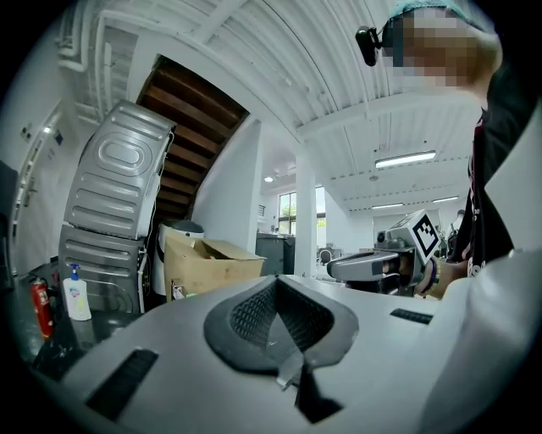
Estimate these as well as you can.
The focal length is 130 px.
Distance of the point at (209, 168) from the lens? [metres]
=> Approximately 1.794 metres
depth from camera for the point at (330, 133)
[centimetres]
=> Approximately 178.4 centimetres
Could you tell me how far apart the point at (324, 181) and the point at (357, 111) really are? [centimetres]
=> Approximately 196.0 centimetres
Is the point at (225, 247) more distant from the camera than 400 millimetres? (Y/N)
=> Y
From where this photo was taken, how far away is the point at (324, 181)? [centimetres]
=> Approximately 305.0 centimetres
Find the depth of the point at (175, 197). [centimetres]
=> Approximately 193.1 centimetres
